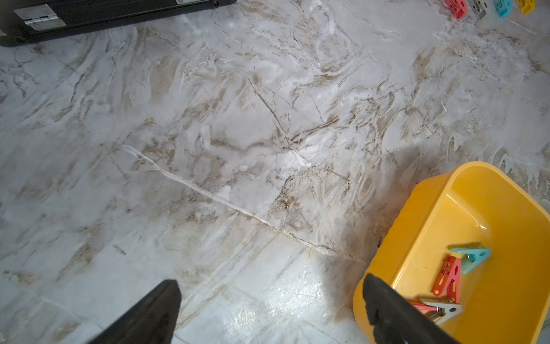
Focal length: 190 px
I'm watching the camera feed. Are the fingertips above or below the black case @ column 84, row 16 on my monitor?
below
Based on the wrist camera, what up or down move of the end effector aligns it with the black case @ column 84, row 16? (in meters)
up: 0.144 m
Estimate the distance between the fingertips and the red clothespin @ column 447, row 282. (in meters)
0.291 m
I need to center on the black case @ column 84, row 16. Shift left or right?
left
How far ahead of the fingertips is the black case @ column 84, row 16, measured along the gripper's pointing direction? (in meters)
0.216 m
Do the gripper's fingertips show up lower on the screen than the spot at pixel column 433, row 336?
no
